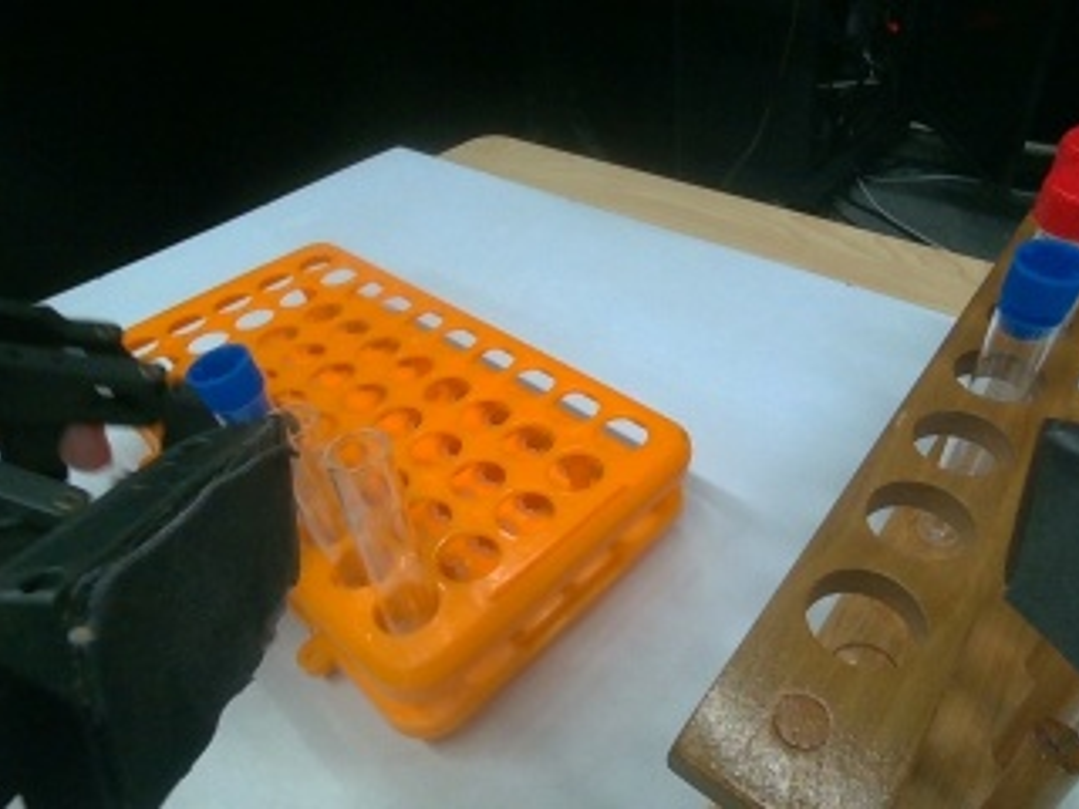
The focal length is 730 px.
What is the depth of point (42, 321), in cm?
21.6
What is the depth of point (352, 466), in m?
0.17
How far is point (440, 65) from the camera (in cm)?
136.2
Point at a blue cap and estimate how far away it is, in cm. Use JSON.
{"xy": [1050, 271], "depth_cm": 15.9}
